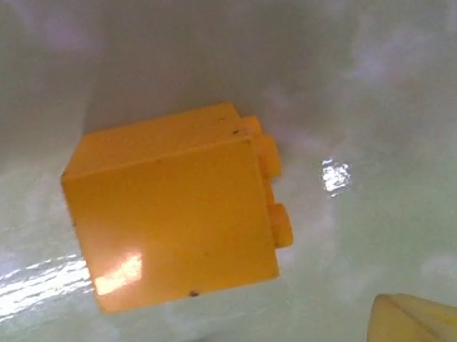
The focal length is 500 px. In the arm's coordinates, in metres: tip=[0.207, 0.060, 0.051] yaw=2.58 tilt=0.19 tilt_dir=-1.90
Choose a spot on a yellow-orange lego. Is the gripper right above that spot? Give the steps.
Yellow-orange lego: at (177, 208)
Going straight down, the gripper lands at: (166, 296)
Offset right in the picture: about 0.003 m
Offset up in the picture: about 0.020 m
Picture right, in the arm's axes = (cos(yaw), sin(yaw)) = (cos(2.58), sin(2.58)) = (-0.846, 0.533)
Picture up, in the arm's axes = (-sin(yaw), cos(yaw)) = (-0.533, -0.846)
Move = offset right * picture right + offset up * picture up = 0.003 * (-0.846, 0.533) + 0.020 * (-0.533, -0.846) = (-0.013, -0.015) m
Target = tip + move = (0.207, 0.060) + (-0.013, -0.015) = (0.194, 0.045) m
Length of the move = sqrt((-0.013)^2 + (-0.015)^2) = 0.01985 m
Lined up (within 0.02 m)? 0.01985 < 0.02, so yes
